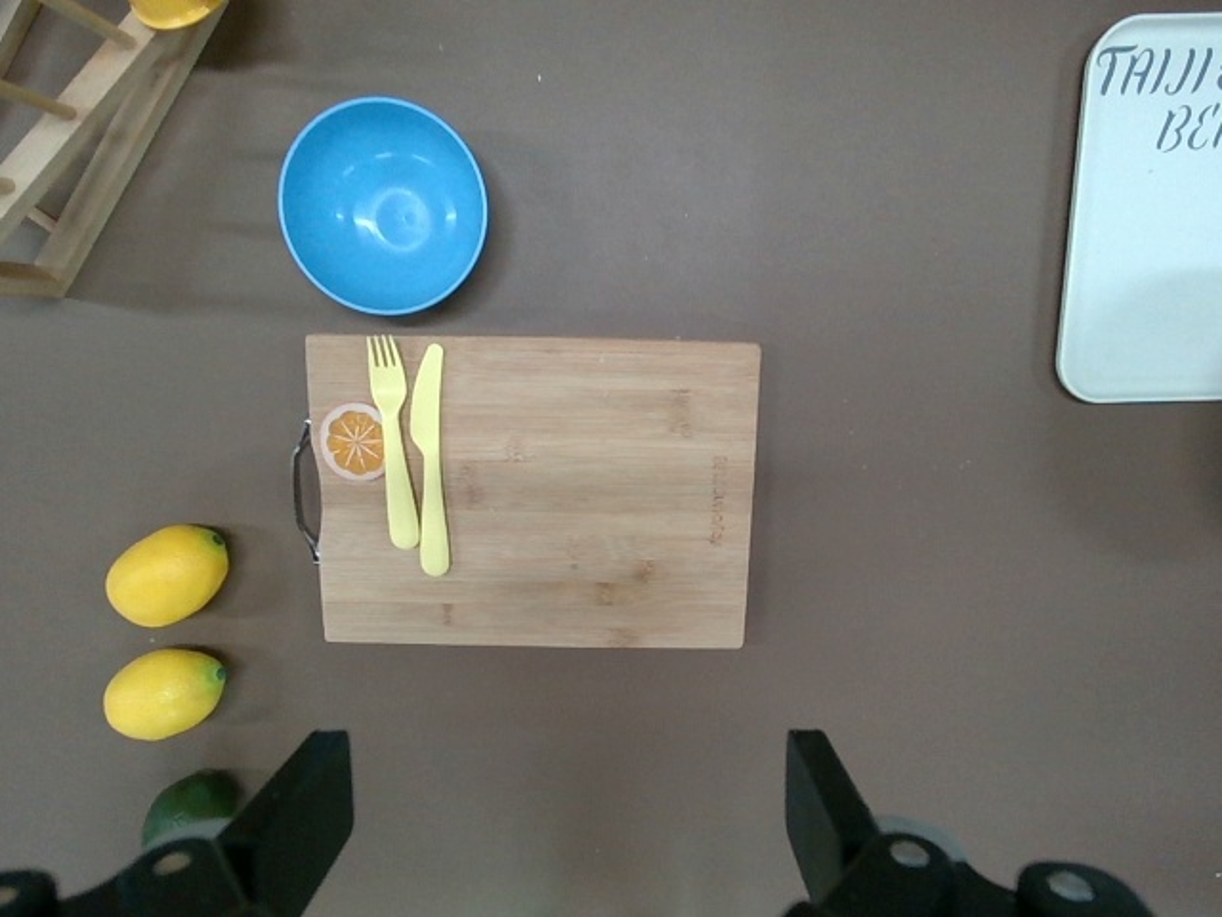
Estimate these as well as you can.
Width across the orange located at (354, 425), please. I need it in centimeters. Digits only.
4.6

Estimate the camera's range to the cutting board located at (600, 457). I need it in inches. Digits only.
21.8

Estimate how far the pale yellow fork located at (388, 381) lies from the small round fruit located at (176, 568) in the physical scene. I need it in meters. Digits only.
0.203

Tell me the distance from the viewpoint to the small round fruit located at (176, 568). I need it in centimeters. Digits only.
52.8

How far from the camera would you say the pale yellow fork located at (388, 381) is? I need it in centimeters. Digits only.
53.4

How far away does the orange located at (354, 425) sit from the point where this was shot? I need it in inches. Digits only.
21.4

